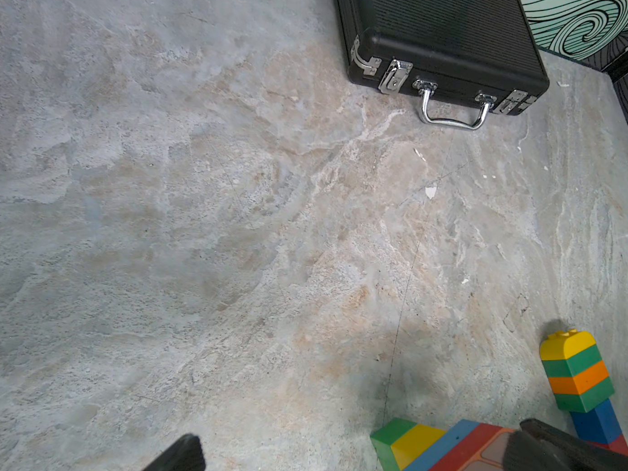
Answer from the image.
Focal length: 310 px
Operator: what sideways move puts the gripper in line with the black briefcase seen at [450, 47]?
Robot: Looks like 4.7 in to the right.
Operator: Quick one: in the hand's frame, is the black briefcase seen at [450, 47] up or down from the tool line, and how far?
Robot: Shift 5.8 in up.
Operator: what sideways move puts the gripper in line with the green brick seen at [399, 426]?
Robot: Looks like 1.6 in to the right.
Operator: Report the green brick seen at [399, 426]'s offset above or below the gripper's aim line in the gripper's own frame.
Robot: Go 5.8 in down.
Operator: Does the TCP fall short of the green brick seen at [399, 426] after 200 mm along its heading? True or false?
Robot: False
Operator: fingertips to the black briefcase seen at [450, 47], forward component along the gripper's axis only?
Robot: 15.1 in from the fingertips.
